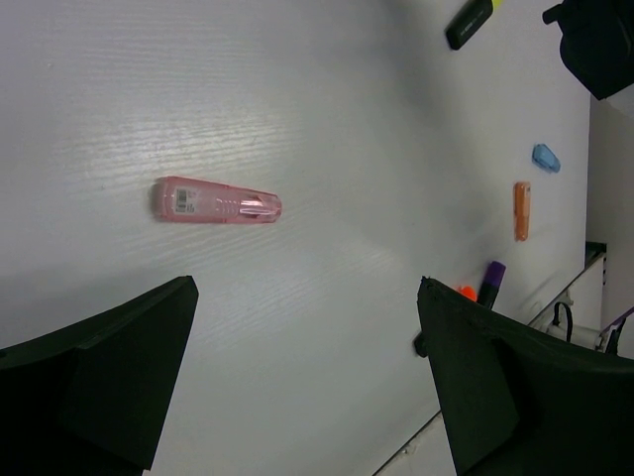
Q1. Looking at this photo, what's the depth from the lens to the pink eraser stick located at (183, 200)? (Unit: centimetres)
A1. Approximately 22.7 cm.

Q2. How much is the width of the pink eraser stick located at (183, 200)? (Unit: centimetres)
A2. It's about 2.4 cm across.

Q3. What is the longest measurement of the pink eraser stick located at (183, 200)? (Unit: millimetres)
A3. Somewhere around 85 mm.

